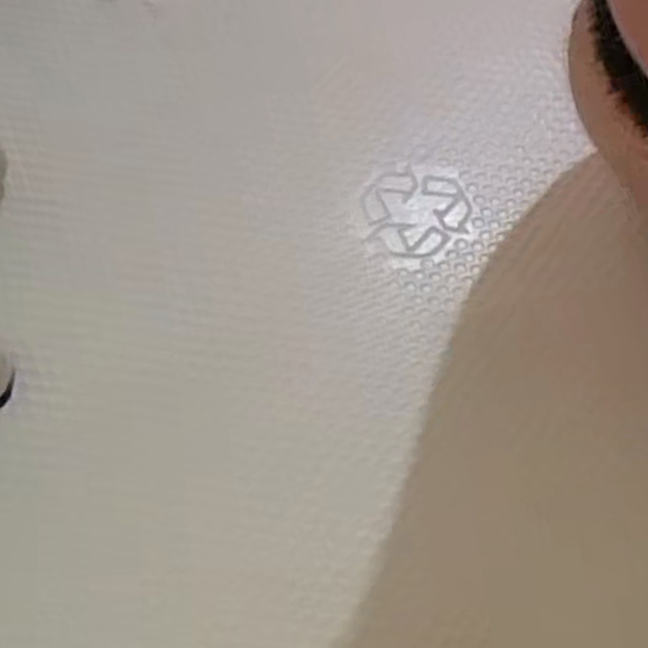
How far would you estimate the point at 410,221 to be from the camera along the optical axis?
34.5 centimetres

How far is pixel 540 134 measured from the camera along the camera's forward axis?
0.366 meters

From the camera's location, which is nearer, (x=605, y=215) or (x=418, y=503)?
(x=418, y=503)

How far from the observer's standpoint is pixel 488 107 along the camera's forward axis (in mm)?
374

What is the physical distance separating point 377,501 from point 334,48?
0.650 feet

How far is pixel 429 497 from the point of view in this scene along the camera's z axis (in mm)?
300

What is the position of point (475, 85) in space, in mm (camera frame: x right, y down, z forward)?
(64, -101, 378)

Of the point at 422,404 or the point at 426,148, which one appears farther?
the point at 426,148

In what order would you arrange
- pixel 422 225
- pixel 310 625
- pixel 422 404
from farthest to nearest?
pixel 422 225
pixel 422 404
pixel 310 625

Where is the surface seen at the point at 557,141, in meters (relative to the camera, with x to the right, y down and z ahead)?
(0.096, -0.075, 0.365)

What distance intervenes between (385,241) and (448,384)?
0.061 meters

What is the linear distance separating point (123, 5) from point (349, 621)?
0.272 m

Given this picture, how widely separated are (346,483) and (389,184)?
0.399 feet

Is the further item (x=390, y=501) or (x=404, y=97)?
(x=404, y=97)

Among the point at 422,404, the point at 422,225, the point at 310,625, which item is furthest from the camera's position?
the point at 422,225

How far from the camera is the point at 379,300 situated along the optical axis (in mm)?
329

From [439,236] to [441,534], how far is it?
11.3 cm

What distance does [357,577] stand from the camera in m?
0.288

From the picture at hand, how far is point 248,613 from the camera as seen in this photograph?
0.941ft

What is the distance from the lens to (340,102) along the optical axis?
0.372m

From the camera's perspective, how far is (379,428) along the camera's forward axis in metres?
0.309

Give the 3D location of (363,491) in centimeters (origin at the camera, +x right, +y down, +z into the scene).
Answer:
(1.3, 5.6, 29.9)

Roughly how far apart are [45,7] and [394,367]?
220 millimetres
